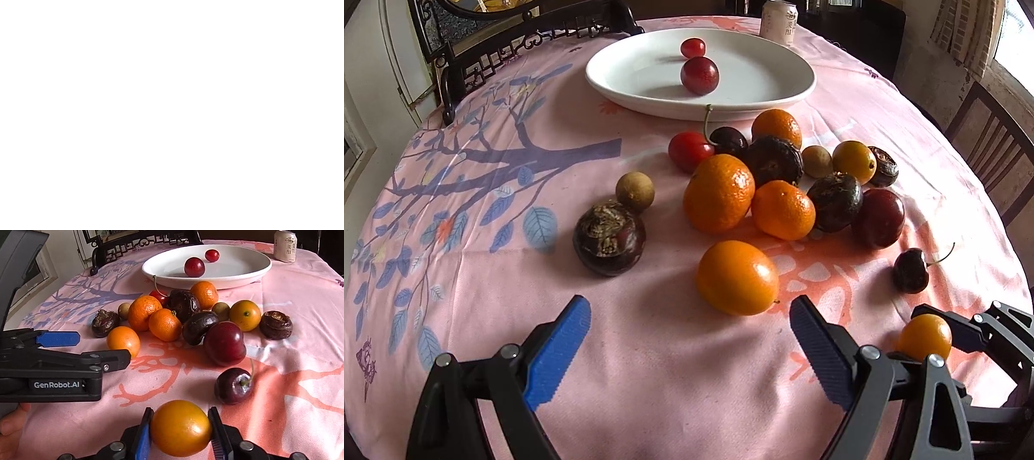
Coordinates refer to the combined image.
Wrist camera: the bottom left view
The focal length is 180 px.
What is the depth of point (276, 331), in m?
0.17
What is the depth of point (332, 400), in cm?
11.8
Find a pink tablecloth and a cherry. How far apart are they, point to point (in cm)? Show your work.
Pink tablecloth: at (316, 439), depth ~ 10.1 cm
Cherry: at (233, 386), depth ~ 12.5 cm
Gap across the image ~ 7.8 cm
Depth gap = 12.5 - 10.1 = 2.4 cm
Total distance = sqrt(gap across the image**2 + depth gap**2) = sqrt(7.8**2 + 2.4**2) = 8.2 cm
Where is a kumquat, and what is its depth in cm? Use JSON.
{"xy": [180, 427], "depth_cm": 9.5}
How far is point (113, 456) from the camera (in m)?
0.07
